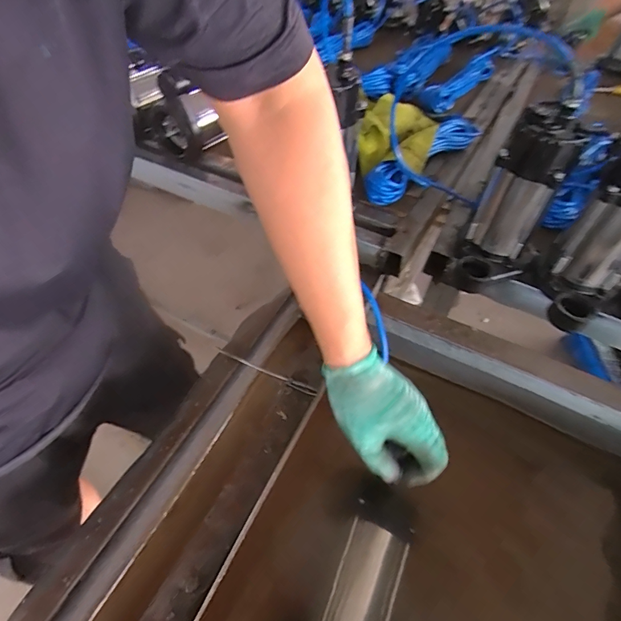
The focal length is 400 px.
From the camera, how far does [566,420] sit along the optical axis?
1.875ft

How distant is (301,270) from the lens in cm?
36.4

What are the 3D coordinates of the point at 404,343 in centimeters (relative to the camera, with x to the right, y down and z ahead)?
(14.8, 5.1, 63.2)

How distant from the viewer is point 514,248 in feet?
2.062

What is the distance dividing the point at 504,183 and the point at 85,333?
1.866 feet

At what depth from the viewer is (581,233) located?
0.597 m

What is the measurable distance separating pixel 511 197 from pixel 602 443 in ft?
1.215

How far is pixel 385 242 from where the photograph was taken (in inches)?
27.35

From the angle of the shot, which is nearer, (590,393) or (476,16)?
(590,393)

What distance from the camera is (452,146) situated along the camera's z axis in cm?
91.8

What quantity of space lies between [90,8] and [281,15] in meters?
0.118

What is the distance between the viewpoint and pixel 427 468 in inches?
15.22

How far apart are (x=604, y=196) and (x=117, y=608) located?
828mm

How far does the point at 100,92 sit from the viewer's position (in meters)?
0.241

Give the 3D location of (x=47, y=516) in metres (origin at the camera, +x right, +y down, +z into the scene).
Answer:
(-0.341, 0.267, 0.522)

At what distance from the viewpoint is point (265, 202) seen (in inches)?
13.97

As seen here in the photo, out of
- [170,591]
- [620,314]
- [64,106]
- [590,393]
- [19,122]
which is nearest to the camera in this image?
[19,122]

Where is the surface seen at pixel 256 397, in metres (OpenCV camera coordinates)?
(-0.081, 0.132, 0.607)

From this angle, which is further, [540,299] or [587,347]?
[587,347]

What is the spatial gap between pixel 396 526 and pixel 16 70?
57.8 centimetres

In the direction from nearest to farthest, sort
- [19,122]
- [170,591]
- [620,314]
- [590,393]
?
[19,122] → [170,591] → [590,393] → [620,314]

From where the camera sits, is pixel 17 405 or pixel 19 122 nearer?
pixel 19 122

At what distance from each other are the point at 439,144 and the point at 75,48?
84.3 cm
